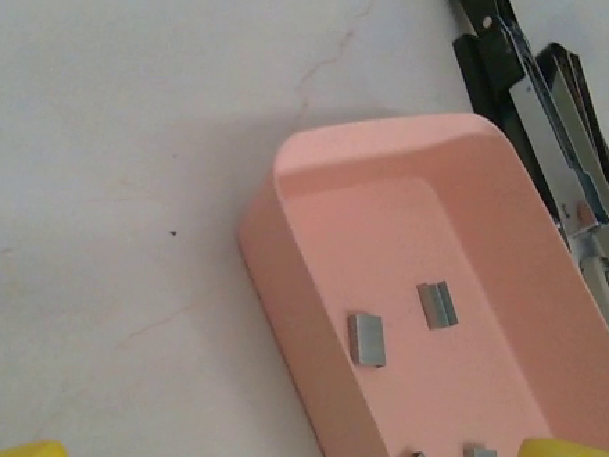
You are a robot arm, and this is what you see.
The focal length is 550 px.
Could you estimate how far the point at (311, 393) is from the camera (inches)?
Measured from the camera, the point at (311, 393) is 7.1 inches away.

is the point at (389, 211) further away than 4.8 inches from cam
Yes.

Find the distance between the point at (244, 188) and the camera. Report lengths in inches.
The point at (244, 188) sits 8.5 inches from the camera.

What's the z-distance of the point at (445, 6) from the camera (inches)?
The camera's distance to the point at (445, 6) comes out to 13.9 inches.

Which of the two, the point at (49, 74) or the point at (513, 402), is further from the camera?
As for the point at (49, 74) and the point at (513, 402), the farther away is the point at (513, 402).

